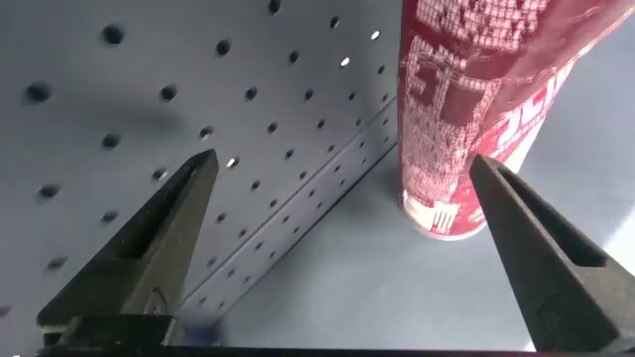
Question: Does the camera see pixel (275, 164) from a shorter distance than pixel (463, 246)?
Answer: Yes

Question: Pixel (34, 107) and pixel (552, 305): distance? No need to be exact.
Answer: 14 cm

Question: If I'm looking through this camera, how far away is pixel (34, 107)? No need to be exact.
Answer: 8 cm

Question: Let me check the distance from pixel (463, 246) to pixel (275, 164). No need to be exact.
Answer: 14 cm

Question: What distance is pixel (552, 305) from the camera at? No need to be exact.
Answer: 8 cm

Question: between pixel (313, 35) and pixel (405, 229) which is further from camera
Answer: Pixel (405, 229)

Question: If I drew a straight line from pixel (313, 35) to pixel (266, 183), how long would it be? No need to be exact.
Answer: 8 cm

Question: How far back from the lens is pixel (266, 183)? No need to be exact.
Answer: 17 cm

